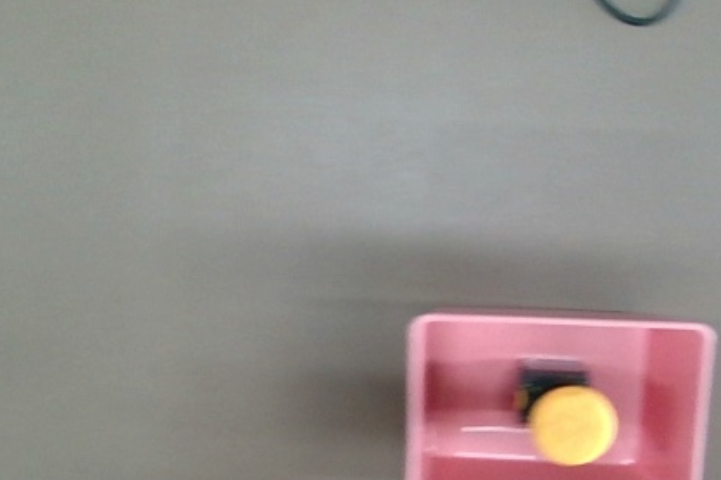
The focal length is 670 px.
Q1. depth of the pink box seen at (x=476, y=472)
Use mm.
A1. The camera is 393 mm from the pink box seen at (x=476, y=472).

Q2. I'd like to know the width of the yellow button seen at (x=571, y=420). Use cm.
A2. Just about 4.1 cm.

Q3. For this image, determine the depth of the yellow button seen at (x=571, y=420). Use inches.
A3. The yellow button seen at (x=571, y=420) sits about 12.5 in away.

